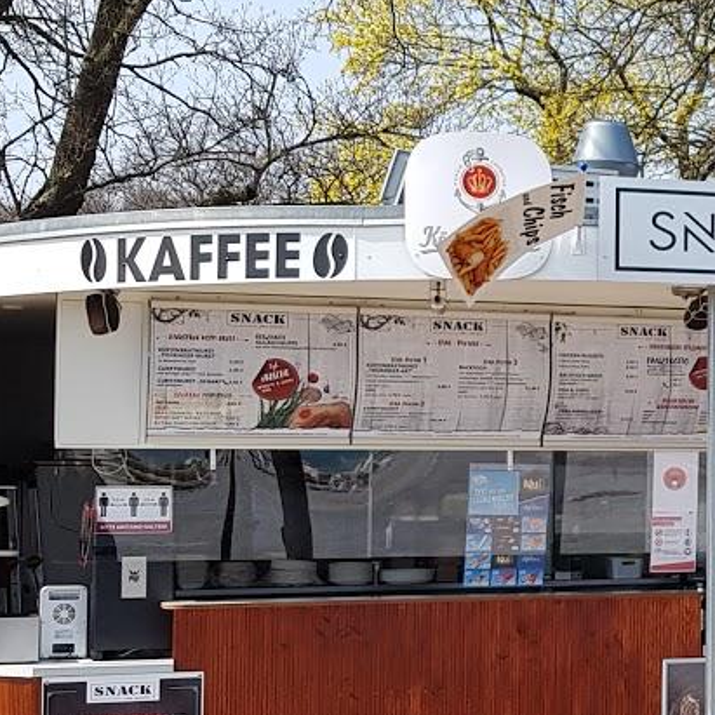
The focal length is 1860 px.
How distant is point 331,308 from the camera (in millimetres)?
8293

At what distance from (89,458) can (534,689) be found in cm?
237

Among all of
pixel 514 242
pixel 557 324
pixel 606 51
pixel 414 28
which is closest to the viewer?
pixel 514 242

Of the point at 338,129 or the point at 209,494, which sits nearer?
the point at 209,494

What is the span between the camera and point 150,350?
8095mm

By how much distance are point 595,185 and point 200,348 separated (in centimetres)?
188

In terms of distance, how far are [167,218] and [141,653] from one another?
1927 millimetres

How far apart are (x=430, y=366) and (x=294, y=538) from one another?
109 cm

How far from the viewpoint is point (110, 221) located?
780 centimetres

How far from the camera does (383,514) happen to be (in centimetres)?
885

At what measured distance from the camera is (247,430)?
27.2ft

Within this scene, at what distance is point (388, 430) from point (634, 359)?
1.25 metres

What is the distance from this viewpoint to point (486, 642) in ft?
27.3

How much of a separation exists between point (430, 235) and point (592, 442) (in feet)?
6.76

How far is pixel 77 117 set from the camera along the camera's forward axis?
48.9ft

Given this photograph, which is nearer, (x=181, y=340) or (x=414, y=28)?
(x=181, y=340)

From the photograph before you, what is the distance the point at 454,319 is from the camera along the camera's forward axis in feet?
27.8

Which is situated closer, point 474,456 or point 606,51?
point 474,456

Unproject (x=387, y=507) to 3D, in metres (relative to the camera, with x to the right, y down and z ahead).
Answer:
(0.14, 0.71, 8.84)

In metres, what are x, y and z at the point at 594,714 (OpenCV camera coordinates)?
(1.08, 1.63, 8.47)

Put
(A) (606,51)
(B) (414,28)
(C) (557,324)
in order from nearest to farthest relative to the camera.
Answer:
(C) (557,324) → (A) (606,51) → (B) (414,28)

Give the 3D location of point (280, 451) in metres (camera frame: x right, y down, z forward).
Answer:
(-0.36, 0.44, 8.66)

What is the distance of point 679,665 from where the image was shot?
860 cm
